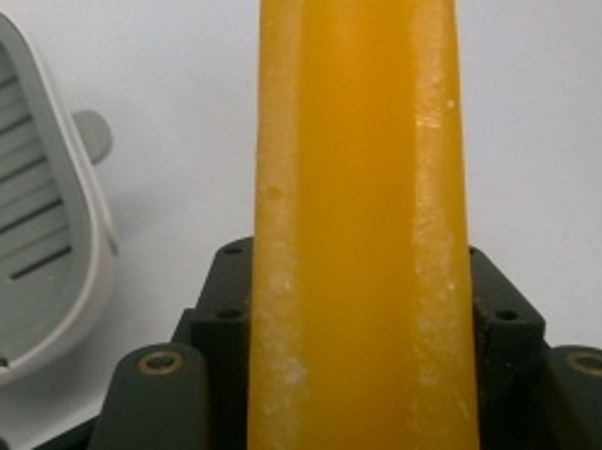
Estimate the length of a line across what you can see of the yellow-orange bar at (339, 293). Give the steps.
Real size: about 3.2 cm
Edge pixels: (253, 293), (468, 293)
Size in pixels = 468 - 253 = 215 px
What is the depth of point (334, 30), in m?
0.084
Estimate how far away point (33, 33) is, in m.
0.228
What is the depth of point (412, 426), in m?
0.073
